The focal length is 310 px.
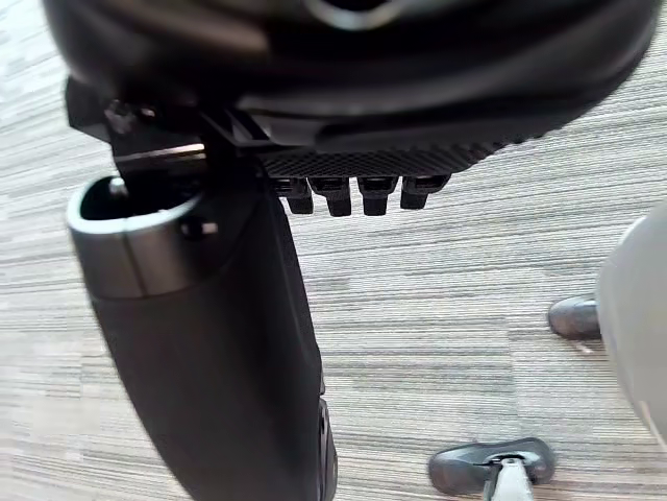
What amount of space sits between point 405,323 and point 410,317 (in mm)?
13

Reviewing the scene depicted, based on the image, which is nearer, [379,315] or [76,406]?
[379,315]

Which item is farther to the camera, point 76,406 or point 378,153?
point 76,406

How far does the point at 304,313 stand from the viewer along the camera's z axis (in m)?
0.083

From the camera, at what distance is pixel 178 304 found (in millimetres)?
49

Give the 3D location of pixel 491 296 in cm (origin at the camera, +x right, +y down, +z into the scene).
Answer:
(26.4, 7.5, 55.0)

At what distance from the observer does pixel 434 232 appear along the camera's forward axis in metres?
0.586

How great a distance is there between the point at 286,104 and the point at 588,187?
2.113 ft

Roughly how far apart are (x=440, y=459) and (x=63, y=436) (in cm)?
90.6

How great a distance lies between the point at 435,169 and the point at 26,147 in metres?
1.319

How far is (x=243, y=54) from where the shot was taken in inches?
1.73

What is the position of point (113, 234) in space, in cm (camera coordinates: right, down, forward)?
(-3.3, -0.3, 4.5)

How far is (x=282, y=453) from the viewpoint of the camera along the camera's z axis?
67 mm

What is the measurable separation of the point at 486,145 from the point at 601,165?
626 mm

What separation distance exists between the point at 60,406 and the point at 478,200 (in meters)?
1.097

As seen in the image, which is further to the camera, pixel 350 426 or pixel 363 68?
pixel 350 426

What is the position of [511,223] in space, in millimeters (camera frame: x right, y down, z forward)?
(300, -53, 552)

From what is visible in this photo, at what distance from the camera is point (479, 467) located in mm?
495

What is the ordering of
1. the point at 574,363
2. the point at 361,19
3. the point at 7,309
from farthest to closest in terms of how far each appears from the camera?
1. the point at 7,309
2. the point at 574,363
3. the point at 361,19

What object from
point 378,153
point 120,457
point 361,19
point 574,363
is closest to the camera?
point 361,19

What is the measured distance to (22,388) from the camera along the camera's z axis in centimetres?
82.9

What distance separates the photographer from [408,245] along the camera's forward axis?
23.46 inches

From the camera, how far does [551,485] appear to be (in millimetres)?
495
